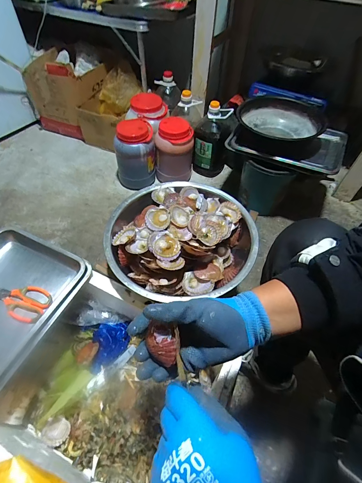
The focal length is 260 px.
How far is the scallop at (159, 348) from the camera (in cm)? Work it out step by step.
Edges: (165, 323), (166, 368)
True size ≈ 5.7 cm
Size in the image = sqrt((166 - 165)^2 + (368 - 323)^2) = 45 px
Depth = focal length * true size / size in the image = 260 * 5.7 / 45 = 32.9 cm
